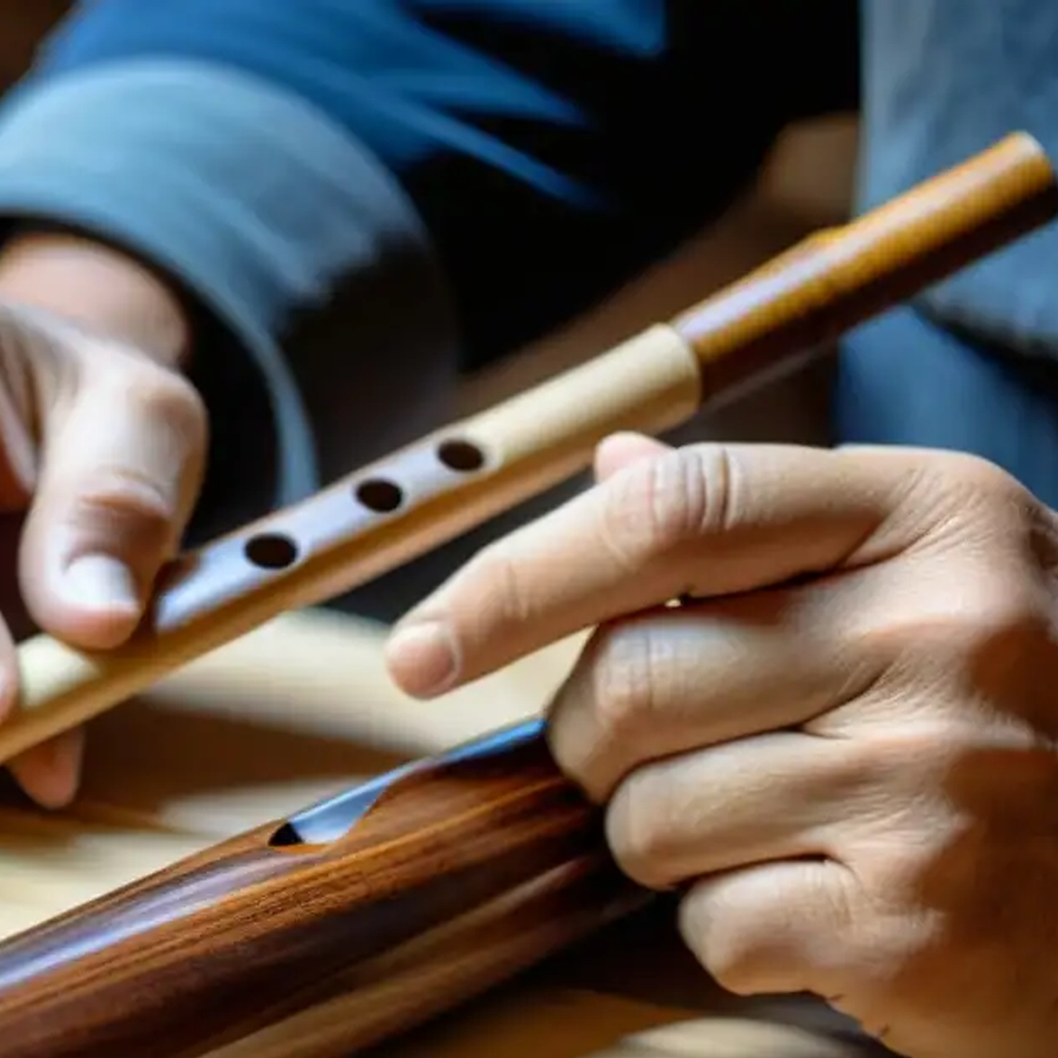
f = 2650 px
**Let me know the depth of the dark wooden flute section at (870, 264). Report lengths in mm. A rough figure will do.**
about 447 mm

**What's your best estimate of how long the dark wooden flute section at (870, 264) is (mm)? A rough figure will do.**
about 69 mm

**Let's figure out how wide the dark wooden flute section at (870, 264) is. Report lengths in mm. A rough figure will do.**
about 16 mm

